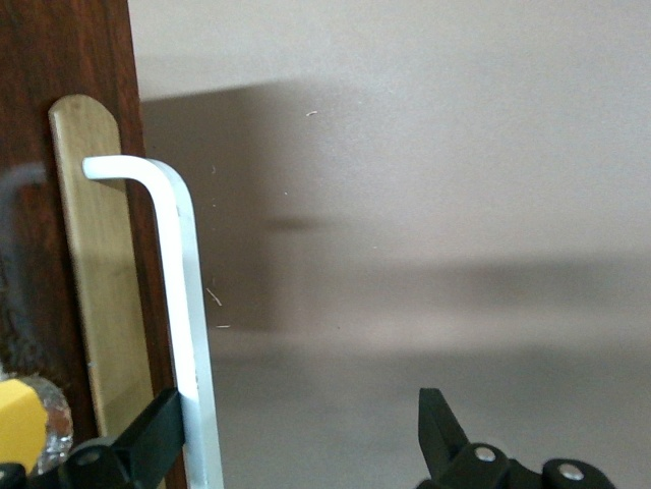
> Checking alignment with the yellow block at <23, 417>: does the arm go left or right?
left
